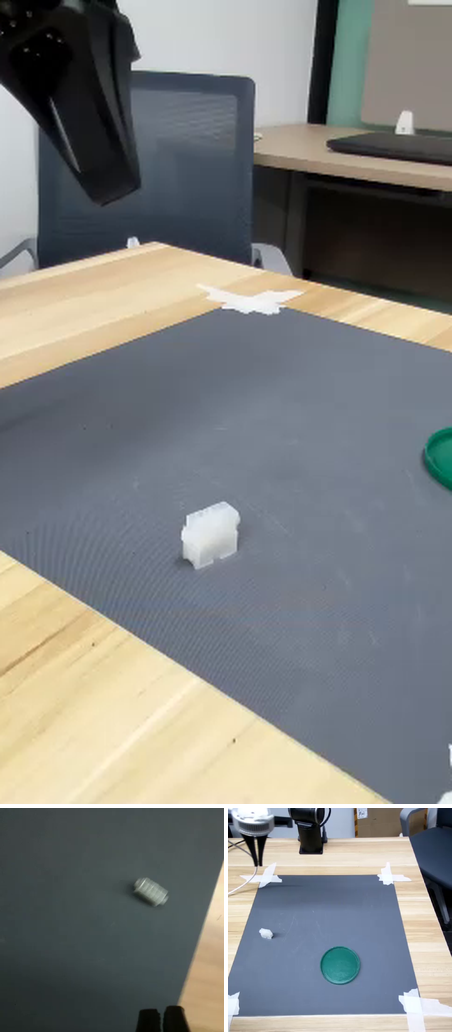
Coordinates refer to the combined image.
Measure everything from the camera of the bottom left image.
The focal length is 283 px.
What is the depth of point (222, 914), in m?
0.281
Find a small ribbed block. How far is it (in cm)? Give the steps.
Pixel: (151, 891)
Opposite edges: (135, 881), (165, 902)
Apparent size = sqrt((165 - 135)^2 + (902 - 881)^2) = 37 px
Actual size ≈ 3.3 cm
Depth = focal length * actual size / apparent size = 283 * 3.3 / 37 = 25.2 cm
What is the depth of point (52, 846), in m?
0.245
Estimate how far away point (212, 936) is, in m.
0.279
